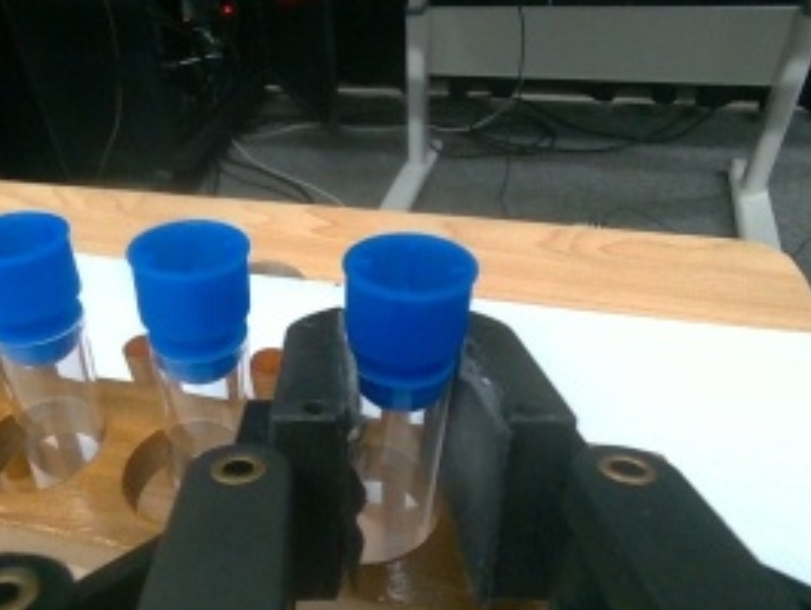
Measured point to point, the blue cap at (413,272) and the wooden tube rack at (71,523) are 6.9 cm apart.
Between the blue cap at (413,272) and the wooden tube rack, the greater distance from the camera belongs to the wooden tube rack.
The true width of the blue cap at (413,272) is 1.3 cm.
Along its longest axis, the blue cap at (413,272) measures 2.0 cm.
